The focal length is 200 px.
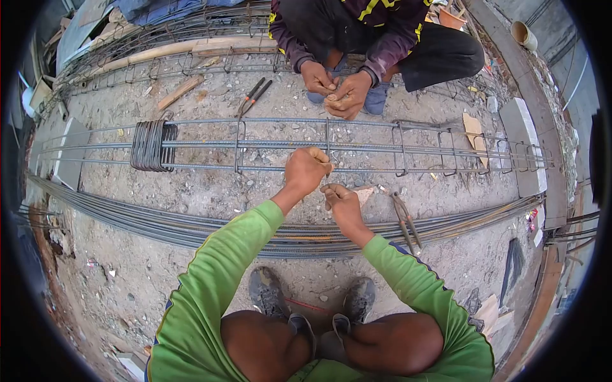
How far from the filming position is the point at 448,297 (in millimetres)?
208

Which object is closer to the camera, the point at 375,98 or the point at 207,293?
the point at 207,293

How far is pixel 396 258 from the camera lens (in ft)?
1.079

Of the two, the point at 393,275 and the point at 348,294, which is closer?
the point at 393,275

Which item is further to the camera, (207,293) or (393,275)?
(393,275)

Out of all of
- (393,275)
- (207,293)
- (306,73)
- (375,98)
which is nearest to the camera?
(207,293)

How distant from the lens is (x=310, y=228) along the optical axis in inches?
23.77

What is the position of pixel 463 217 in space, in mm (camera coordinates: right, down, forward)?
(654, 237, 592)

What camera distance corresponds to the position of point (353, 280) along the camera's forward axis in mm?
538

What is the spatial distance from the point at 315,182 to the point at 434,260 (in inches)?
23.82

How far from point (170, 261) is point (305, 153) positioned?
61.7cm

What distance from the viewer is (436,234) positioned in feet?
1.922

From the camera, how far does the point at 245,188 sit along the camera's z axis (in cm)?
62.3

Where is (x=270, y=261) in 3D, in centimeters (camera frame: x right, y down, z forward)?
(-11.1, 31.6, 54.8)

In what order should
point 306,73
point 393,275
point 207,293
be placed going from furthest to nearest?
1. point 306,73
2. point 393,275
3. point 207,293

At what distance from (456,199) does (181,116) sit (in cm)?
121.5

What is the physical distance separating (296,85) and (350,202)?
0.557 metres

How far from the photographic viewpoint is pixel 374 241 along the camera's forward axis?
0.371m

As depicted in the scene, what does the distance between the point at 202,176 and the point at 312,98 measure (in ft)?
1.681

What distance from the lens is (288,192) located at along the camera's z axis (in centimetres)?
35.7

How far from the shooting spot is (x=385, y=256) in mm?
343

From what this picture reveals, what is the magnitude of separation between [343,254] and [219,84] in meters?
0.823

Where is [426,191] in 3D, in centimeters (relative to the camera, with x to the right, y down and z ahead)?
(46.0, 11.9, 64.3)
